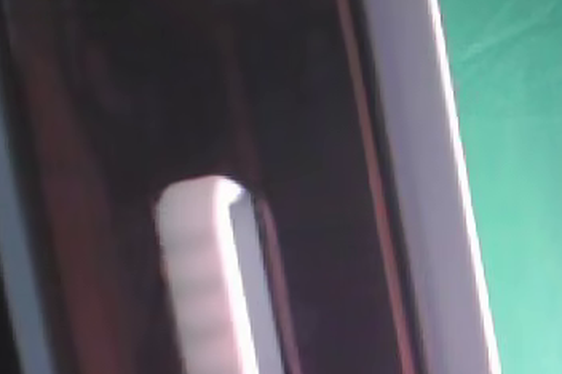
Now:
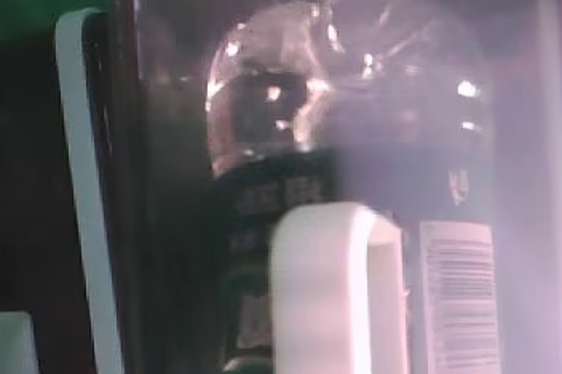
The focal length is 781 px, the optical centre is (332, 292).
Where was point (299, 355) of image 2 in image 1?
moved
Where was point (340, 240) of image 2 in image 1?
moved
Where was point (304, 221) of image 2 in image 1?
moved
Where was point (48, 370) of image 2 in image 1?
out of view
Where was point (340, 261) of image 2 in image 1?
moved
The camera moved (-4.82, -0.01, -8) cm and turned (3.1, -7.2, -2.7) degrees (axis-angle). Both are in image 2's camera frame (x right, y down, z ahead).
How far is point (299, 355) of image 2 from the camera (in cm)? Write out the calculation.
In image 1: it moved, so can't triangulate
Estimated depth ≈ 9.9 cm
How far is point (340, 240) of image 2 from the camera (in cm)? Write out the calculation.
In image 1: it moved, so can't triangulate
Estimated depth ≈ 9.9 cm
